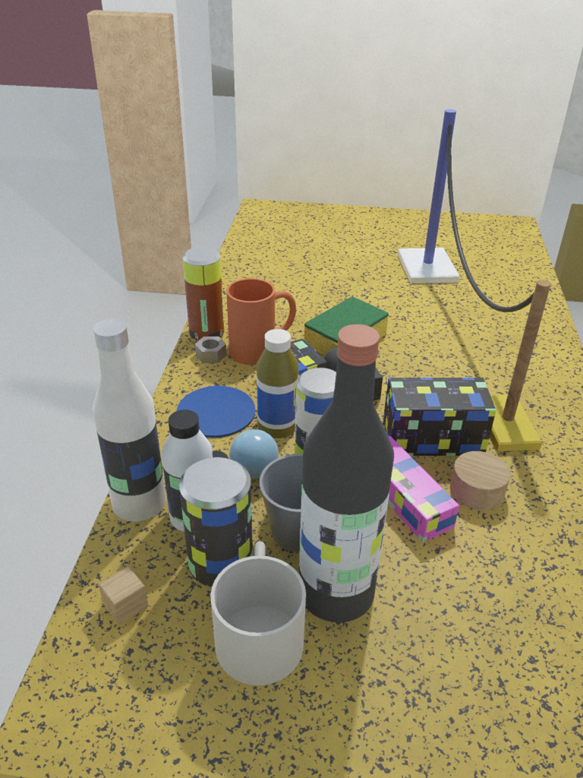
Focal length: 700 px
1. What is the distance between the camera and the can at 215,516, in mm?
It's about 626 mm away.
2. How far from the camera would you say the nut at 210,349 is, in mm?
989 mm.
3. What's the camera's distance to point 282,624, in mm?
It's 658 mm away.
